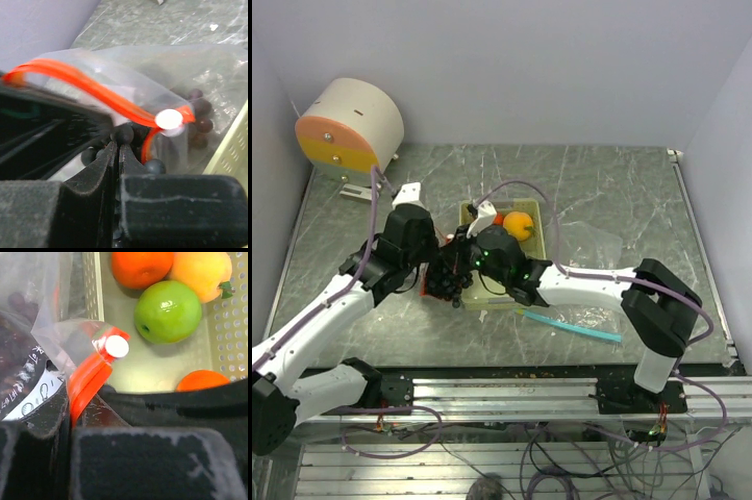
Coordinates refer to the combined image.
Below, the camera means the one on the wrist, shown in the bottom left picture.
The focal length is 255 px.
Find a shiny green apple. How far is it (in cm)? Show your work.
Location: (167, 311)
Edge pixels: (134, 311), (202, 311)
Span in pixels = 202 - 134 = 68 px
Physical span ≈ 8.1 cm
Depth = focal length × physical span / span in pixels = 255 × 8.1 / 68 = 30.4 cm
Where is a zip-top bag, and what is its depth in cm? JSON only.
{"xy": [23, 276], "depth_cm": 31.6}
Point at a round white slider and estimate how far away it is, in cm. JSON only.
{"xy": [115, 346], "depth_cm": 16.8}
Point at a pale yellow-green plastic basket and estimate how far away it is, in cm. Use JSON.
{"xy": [246, 315], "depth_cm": 32.0}
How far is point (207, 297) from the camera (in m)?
0.323
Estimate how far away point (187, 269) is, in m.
0.313
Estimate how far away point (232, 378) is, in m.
0.342
